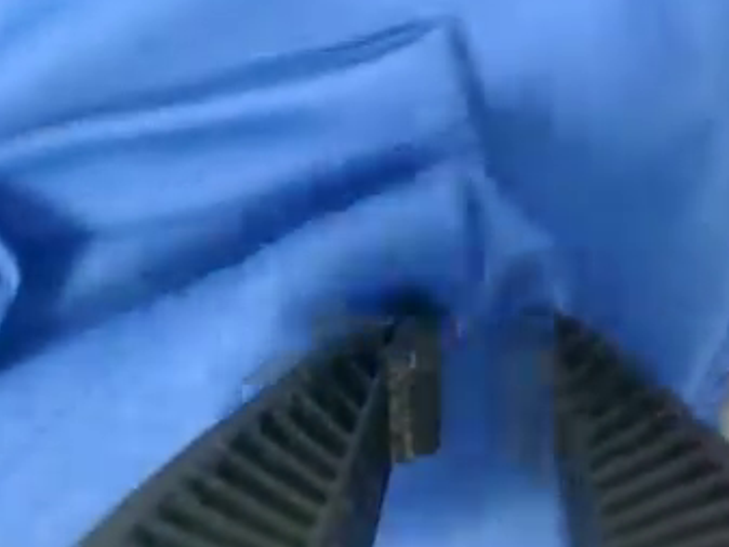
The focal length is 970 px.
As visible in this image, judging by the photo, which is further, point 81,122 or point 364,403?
point 81,122

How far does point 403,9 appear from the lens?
13.1 cm

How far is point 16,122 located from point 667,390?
9.2 cm

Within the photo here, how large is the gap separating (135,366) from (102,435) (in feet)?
0.04

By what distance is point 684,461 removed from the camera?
9.9cm

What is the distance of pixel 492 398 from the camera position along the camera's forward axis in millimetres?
144

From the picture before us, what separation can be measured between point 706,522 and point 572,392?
0.083 ft

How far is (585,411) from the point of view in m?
0.11

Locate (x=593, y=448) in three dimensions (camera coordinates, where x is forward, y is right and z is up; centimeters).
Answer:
(10.3, 2.4, -1.9)

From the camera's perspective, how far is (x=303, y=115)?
5.25 inches

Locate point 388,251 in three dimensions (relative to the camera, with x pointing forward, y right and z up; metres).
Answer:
(0.135, 0.003, 0.003)

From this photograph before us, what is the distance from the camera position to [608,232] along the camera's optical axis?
0.13 m

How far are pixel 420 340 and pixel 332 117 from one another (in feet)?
0.11

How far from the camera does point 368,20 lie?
13.2 centimetres

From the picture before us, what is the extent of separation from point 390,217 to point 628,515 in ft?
0.18

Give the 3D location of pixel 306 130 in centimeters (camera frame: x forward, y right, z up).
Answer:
(13.4, -0.8, 1.9)

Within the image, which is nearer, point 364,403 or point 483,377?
point 364,403

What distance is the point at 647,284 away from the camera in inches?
5.26

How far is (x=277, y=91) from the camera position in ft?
0.44

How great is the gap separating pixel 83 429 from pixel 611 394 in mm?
74

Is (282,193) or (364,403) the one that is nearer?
(364,403)
